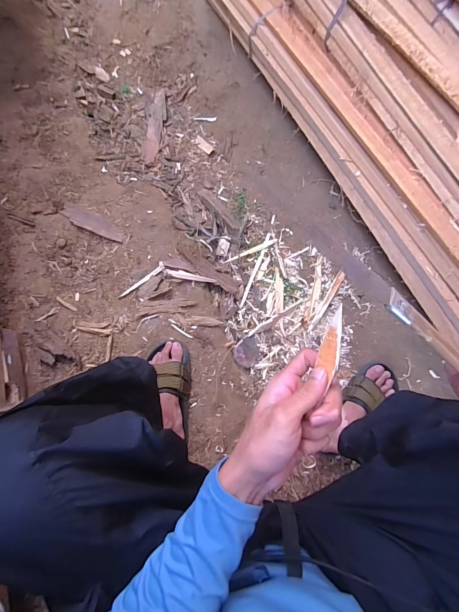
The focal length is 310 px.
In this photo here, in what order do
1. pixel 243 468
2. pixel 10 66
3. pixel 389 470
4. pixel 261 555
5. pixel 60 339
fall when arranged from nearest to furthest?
pixel 243 468, pixel 261 555, pixel 389 470, pixel 60 339, pixel 10 66

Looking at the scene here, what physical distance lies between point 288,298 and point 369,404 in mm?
329

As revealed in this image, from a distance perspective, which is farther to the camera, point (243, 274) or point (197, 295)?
point (243, 274)

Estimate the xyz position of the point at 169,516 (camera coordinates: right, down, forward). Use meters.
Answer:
(-0.065, 0.231, 0.344)

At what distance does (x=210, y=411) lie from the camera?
2.408 ft

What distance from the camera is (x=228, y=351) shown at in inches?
30.98

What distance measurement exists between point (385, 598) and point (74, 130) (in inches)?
49.62

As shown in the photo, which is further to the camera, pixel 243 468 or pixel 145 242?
pixel 145 242

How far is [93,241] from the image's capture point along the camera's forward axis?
0.841 meters

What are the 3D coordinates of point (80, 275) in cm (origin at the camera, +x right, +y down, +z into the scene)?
(-38.6, -7.8, 81.2)

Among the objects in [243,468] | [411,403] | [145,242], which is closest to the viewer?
[243,468]

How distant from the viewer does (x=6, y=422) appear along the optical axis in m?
0.296

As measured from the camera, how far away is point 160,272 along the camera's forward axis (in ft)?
2.625

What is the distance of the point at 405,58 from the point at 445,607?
2.882 feet

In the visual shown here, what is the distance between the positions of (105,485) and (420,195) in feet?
2.352

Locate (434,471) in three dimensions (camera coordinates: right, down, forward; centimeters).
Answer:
(27.0, 21.8, 41.4)

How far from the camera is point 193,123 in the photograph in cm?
101.4

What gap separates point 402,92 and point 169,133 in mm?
658

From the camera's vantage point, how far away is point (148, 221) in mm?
854

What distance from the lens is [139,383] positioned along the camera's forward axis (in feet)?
1.741

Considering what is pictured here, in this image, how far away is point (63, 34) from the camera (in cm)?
104.7

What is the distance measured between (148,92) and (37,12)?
0.406 meters

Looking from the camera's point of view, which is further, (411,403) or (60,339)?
(60,339)
